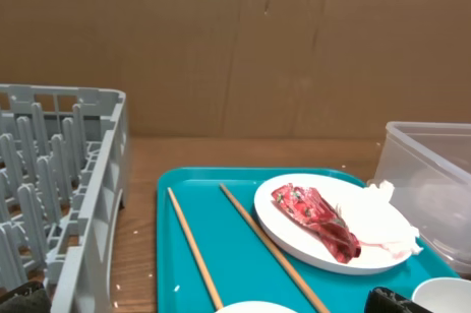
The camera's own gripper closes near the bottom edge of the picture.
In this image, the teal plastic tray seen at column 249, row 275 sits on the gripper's right.
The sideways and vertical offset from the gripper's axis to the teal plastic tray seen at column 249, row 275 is 4 centimetres right and 15 centimetres down.
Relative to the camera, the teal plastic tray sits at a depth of 33 centimetres.
